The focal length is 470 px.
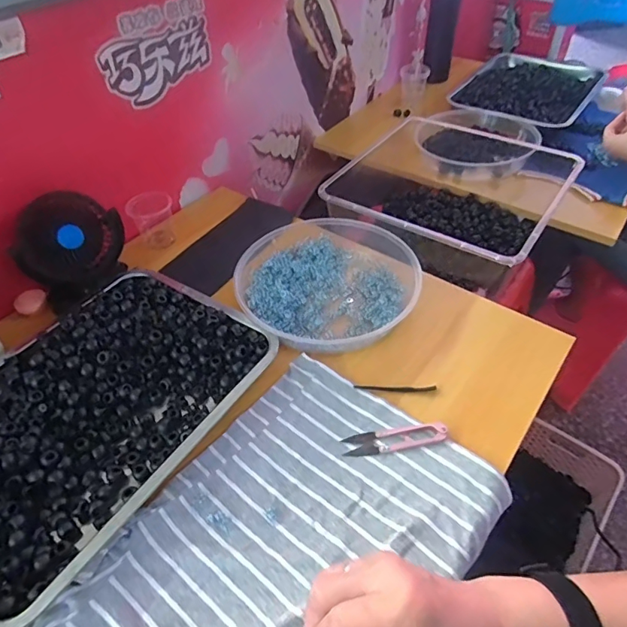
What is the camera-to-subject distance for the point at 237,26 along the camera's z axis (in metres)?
0.701

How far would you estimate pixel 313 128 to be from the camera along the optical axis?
3.160ft

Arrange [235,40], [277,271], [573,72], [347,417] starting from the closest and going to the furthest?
[347,417], [277,271], [235,40], [573,72]

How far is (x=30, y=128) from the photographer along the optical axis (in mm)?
553

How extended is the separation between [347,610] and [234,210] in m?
0.607

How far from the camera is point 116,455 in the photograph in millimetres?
457

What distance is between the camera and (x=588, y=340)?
39.37 inches

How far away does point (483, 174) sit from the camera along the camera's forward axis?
851 millimetres

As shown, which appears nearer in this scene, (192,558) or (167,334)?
(192,558)

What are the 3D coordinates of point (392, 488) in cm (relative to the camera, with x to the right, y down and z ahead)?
(7.3, 16.1, 43.0)

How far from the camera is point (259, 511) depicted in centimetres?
42.0

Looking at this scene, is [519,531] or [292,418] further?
[519,531]

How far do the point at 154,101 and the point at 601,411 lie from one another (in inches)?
43.65

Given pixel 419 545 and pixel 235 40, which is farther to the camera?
pixel 235 40

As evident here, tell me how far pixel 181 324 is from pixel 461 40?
144.0 centimetres

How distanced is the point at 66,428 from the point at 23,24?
1.410ft

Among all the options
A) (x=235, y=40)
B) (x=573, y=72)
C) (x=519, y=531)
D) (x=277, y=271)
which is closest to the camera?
(x=277, y=271)

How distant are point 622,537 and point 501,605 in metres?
0.786

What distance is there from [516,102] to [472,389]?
2.494ft

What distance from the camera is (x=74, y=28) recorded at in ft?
1.769

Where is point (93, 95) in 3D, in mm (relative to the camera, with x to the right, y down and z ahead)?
(-276, -274, 586)

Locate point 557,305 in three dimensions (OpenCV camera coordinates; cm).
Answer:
(62.8, -2.0, 120.5)

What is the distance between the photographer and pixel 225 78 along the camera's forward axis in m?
0.732
